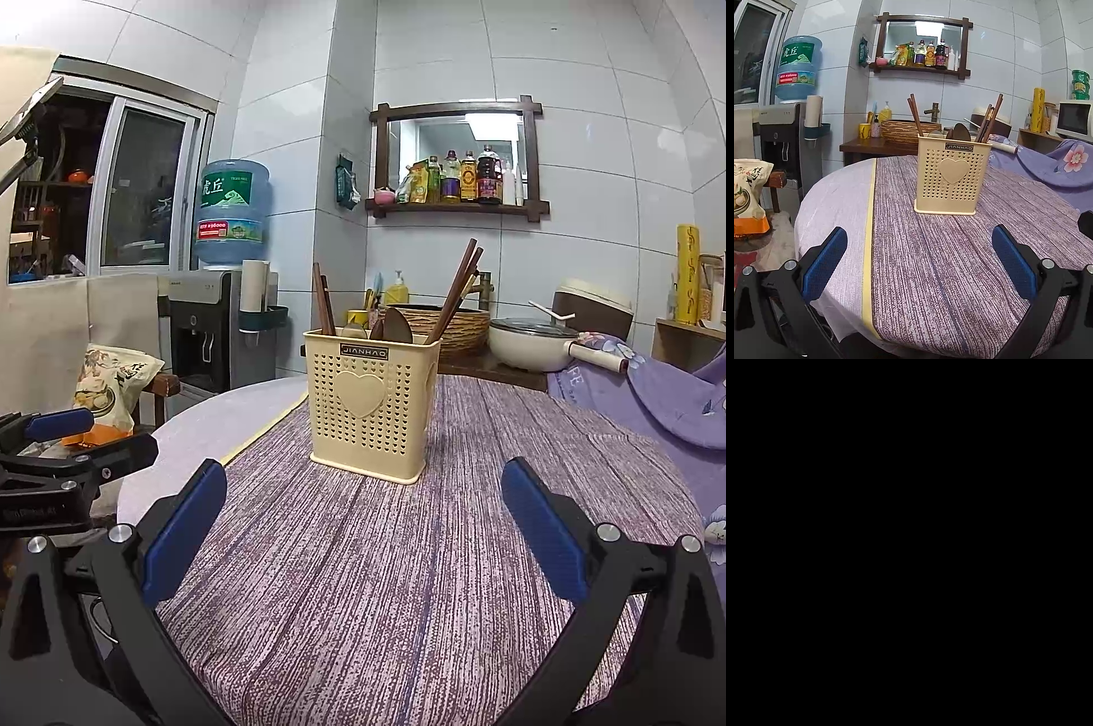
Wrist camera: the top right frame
Camera-wise, the round worktop at 949,270 or the cream utensil holder at 951,180, which is closer?
a: the round worktop b: the cream utensil holder
a
Width across the cream utensil holder at 951,180, please.
a: 8.8 cm b: 13.1 cm
b
